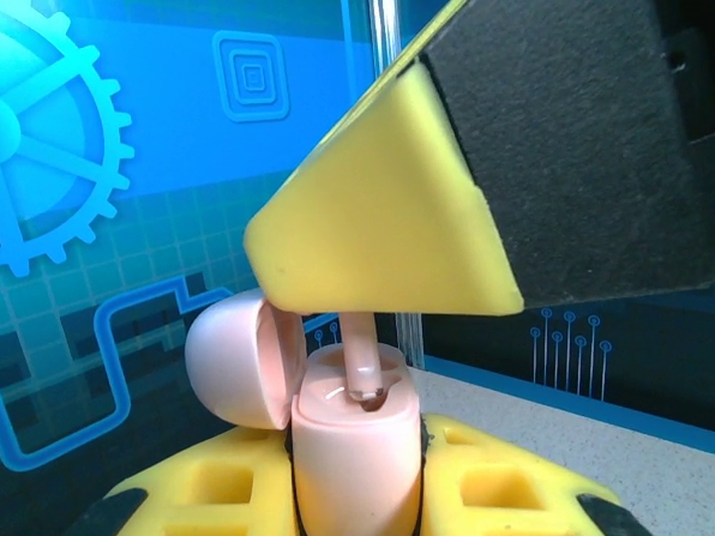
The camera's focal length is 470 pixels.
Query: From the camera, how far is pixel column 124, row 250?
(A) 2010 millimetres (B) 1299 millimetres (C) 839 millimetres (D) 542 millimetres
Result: (D)
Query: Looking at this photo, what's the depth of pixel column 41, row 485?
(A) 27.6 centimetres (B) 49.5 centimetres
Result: (B)
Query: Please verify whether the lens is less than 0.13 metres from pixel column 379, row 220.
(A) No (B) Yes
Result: (B)
